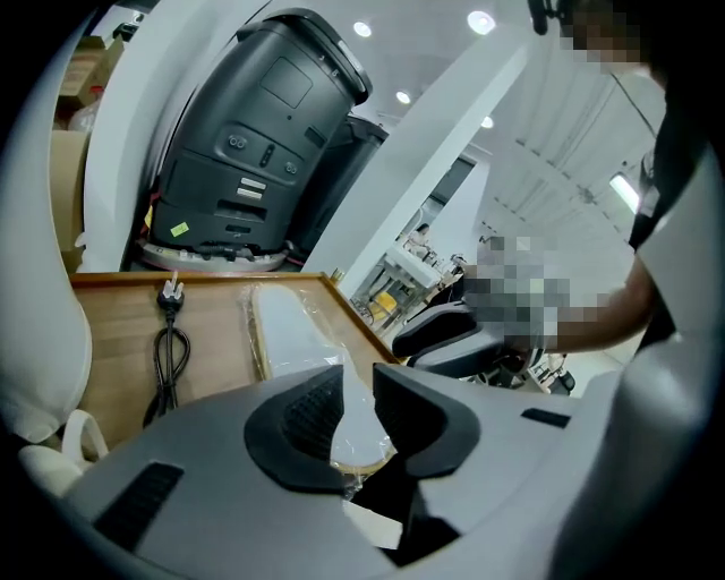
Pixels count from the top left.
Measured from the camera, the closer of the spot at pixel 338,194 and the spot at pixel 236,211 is the spot at pixel 236,211.
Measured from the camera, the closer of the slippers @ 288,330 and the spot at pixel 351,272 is the slippers @ 288,330.
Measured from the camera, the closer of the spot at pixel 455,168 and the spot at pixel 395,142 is the spot at pixel 395,142.
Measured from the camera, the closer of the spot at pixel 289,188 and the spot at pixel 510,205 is the spot at pixel 289,188.
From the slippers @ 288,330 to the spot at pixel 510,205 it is 4500 millimetres.
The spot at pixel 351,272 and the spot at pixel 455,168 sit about 7001 millimetres from each other.
